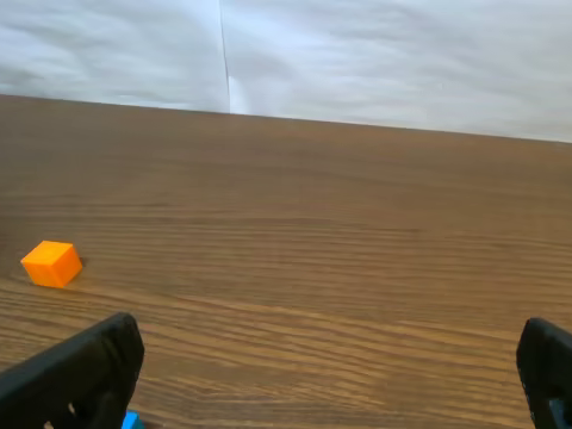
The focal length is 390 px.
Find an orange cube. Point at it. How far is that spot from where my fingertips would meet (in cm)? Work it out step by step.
Where the fingertips would meet: at (329, 338), depth ≈ 9.9 cm
Orange cube: at (50, 262), depth ≈ 30.6 cm
Ahead = object depth - fingertip depth = 30.6 - 9.9 = 20.7 cm
Right of the fingertips ≈ -21.9 cm
Down from the fingertips ≈ 0.4 cm
Total distance = sqrt(ahead^2 + right^2 + down^2) = sqrt(20.7^2 + (-21.9)^2 + 0.4^2) = 30.1 cm
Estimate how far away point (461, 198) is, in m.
0.450
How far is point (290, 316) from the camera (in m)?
0.300
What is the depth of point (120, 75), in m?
0.620
